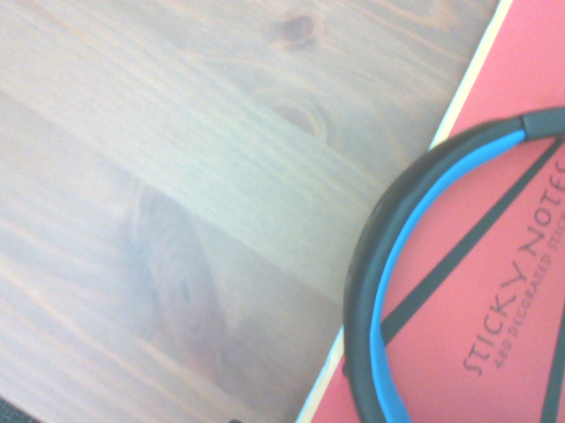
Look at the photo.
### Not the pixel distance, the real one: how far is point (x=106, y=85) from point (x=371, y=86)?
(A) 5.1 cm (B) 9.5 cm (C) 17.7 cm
B

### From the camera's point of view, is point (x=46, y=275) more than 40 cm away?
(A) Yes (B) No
B

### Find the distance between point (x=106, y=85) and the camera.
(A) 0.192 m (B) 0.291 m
A

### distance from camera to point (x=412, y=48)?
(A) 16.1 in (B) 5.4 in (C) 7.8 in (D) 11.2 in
C

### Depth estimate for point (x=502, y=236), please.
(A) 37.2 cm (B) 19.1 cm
B

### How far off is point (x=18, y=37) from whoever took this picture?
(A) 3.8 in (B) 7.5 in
B

